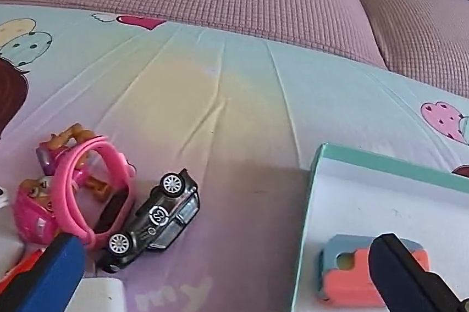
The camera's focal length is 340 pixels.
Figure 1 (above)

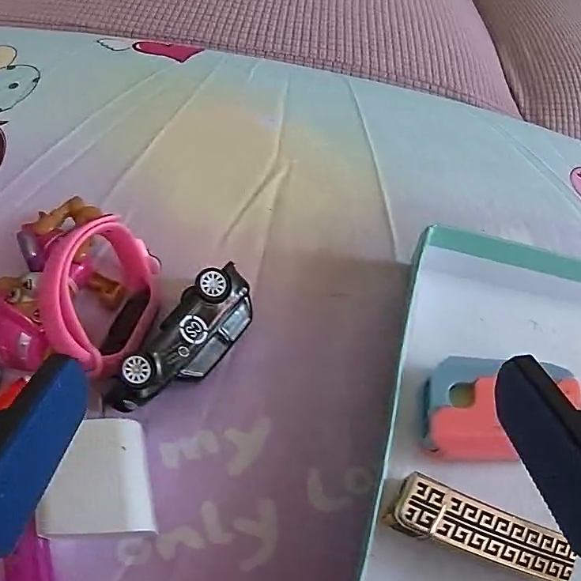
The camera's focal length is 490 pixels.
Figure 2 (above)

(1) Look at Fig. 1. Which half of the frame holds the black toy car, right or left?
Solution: left
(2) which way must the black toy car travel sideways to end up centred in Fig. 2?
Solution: right
